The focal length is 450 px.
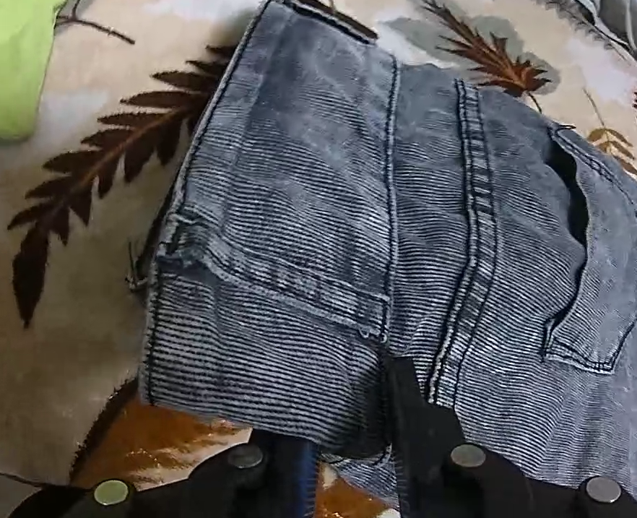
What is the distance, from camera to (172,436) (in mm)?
149

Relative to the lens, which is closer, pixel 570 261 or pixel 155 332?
pixel 155 332

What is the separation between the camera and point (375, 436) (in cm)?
10.5

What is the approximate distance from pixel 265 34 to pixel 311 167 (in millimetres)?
68

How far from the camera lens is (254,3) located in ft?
0.690

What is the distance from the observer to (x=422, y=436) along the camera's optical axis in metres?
0.079

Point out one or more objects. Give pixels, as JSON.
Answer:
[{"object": "back pocket", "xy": [597, 290]}]

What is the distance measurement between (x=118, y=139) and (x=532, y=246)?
6.56 inches

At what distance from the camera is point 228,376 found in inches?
3.93

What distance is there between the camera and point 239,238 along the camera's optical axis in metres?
0.112

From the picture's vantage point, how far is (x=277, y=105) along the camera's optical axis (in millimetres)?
138

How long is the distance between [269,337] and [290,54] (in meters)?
0.106

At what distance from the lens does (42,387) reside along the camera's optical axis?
5.33 inches

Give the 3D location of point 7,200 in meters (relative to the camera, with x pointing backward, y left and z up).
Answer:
(-0.141, 0.121, 0.022)

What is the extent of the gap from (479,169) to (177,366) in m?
0.124

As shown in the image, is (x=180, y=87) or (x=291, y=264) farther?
(x=180, y=87)

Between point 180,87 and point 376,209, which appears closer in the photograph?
point 376,209

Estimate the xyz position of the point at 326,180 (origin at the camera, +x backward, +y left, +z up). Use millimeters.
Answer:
(-130, -2, 23)
